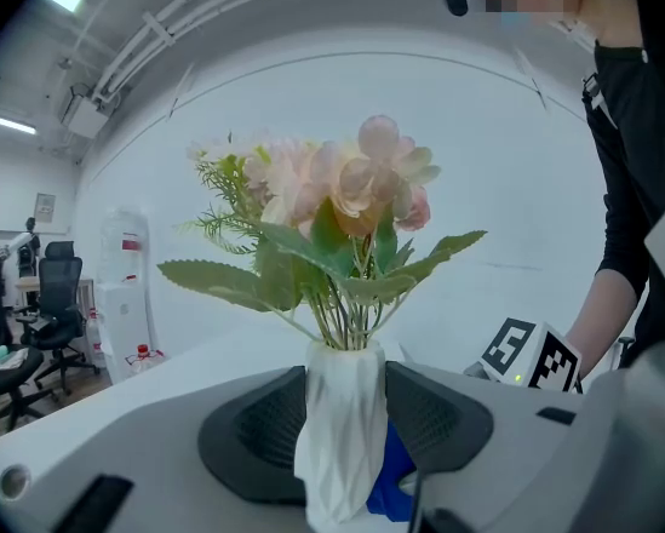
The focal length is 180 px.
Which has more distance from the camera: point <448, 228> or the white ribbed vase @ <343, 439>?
Point <448, 228>

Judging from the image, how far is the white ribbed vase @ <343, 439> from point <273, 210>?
12.5 centimetres

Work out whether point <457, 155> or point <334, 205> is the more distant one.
Point <457, 155>

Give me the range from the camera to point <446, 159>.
58.6 centimetres

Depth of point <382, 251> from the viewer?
8.0 centimetres

